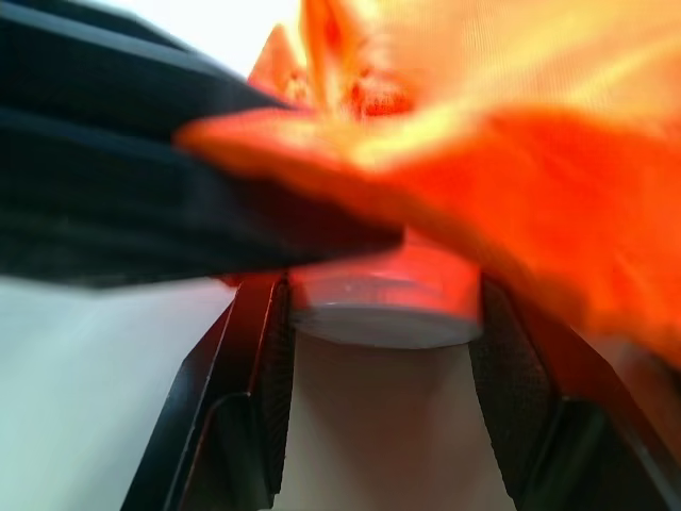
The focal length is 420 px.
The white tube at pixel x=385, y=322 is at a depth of 79 millimeters.
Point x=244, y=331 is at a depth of 67 millimeters.
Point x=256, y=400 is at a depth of 61 millimeters.
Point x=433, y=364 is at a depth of 94 millimeters.
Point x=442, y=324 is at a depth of 78 millimeters.
